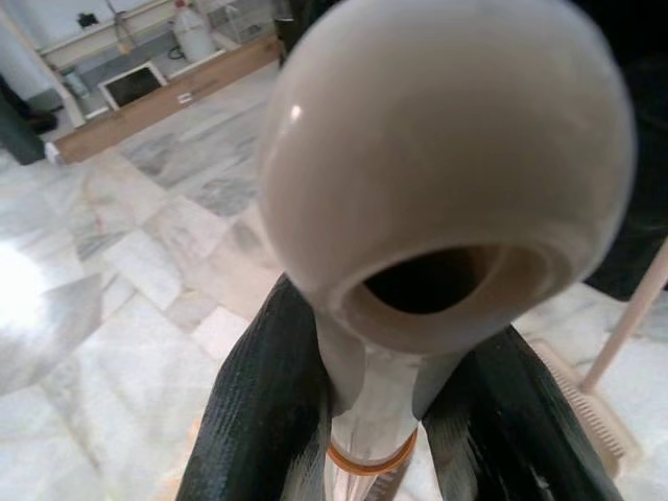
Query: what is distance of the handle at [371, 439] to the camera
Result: 9 centimeters
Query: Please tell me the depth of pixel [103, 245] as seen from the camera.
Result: 128 centimeters
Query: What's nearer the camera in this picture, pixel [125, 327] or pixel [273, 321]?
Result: pixel [273, 321]
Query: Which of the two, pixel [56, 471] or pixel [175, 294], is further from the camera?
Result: pixel [175, 294]
